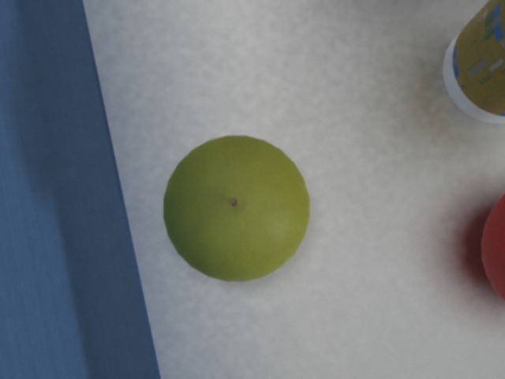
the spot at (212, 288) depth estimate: 12 inches
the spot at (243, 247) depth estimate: 10 inches
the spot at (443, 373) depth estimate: 12 inches
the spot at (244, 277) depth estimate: 10 inches
